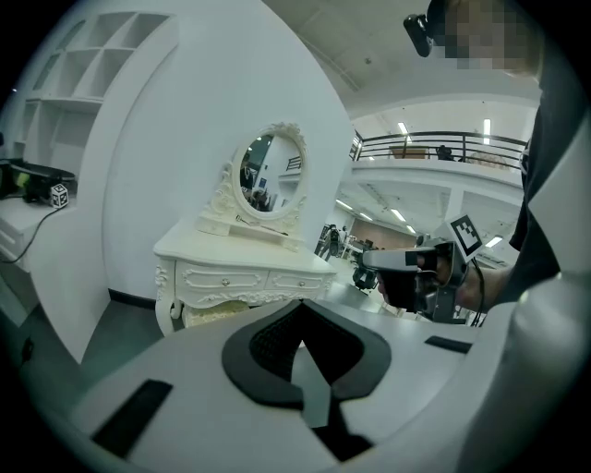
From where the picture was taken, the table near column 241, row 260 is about 0.562 m away.
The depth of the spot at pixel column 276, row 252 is 0.827 m.
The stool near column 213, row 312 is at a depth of 0.585 m.
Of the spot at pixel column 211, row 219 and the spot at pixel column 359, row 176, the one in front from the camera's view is the spot at pixel column 211, row 219.
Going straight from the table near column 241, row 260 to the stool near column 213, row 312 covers 0.335 m.
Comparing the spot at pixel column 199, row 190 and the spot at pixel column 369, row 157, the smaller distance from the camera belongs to the spot at pixel column 199, row 190.
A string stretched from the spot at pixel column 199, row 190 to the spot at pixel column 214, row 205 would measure 0.124 m.
